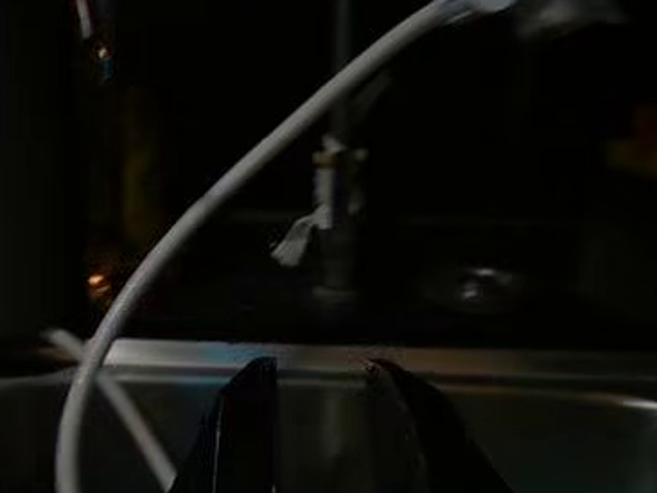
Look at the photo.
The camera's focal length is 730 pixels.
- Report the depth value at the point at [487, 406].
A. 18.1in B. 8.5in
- A. 18.1in
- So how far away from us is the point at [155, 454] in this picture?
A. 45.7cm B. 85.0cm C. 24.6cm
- A. 45.7cm
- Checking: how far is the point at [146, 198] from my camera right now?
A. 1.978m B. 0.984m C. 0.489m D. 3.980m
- C. 0.489m
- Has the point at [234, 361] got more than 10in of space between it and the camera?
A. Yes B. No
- A. Yes
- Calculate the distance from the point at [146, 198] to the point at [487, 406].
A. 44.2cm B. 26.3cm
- B. 26.3cm
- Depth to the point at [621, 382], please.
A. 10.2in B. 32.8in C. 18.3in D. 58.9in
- C. 18.3in
